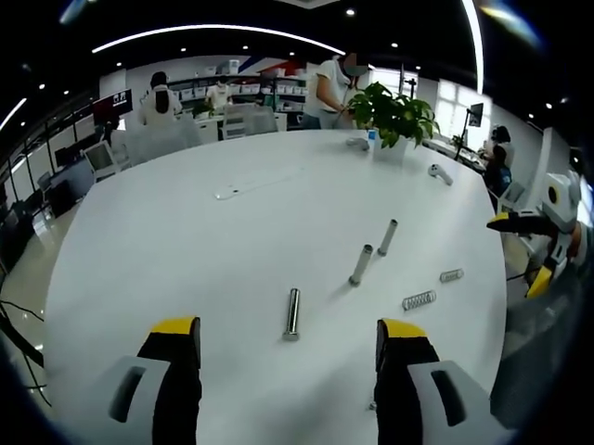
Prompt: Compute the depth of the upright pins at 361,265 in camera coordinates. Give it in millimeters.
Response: around 208 millimeters

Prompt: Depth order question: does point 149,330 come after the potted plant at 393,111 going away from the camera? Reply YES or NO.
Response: NO

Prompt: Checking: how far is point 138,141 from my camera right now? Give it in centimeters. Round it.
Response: around 70 centimeters

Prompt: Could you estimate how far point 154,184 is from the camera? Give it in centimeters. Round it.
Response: around 46 centimeters

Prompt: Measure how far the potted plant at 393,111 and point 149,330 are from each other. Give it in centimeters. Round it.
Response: around 87 centimeters

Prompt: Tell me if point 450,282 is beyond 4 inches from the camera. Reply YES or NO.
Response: YES

